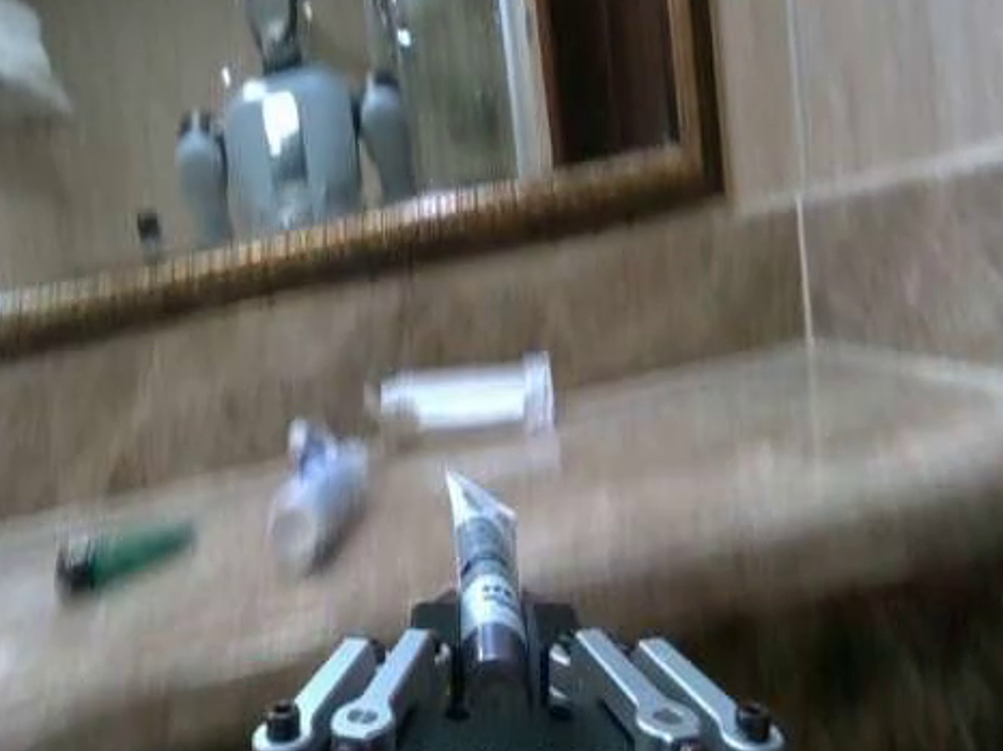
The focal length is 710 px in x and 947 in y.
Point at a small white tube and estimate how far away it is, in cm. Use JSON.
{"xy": [476, 397], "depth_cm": 70.5}
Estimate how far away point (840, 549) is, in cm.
36.9
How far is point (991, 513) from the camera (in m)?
0.380
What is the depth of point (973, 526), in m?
0.380
